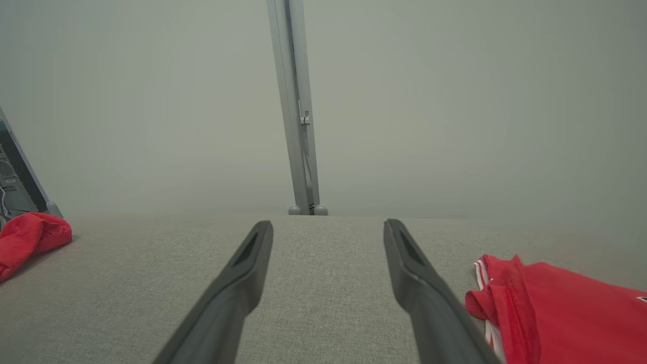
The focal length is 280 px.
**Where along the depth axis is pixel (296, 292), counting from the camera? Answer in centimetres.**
30.0 cm.

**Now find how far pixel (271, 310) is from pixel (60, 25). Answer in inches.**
37.5 in.

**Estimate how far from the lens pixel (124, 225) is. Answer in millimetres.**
502 mm.

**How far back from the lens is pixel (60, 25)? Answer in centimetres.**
72.2 cm.

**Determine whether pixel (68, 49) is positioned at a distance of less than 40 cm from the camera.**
No.

